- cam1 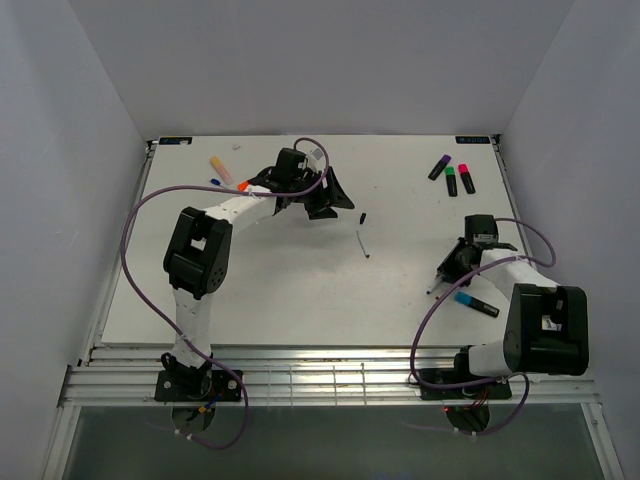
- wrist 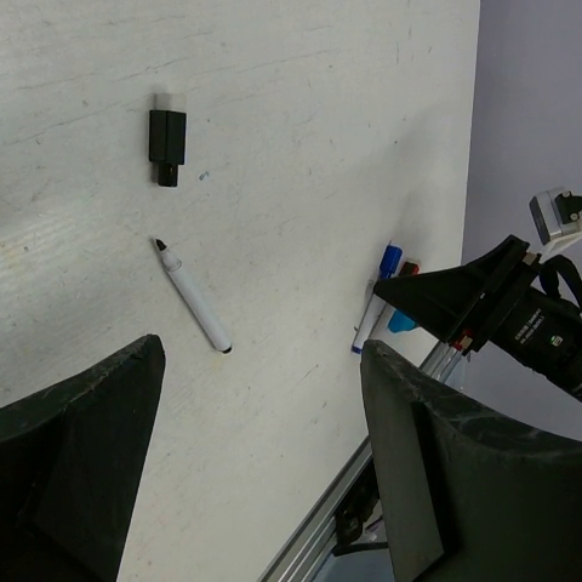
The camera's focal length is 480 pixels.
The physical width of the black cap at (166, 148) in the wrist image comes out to 1.6 centimeters.
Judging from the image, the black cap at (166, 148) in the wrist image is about 3.3 centimeters long.
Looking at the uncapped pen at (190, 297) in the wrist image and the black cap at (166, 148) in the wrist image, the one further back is the uncapped pen.
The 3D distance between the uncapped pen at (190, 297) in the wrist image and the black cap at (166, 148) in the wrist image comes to 7.9 centimeters.
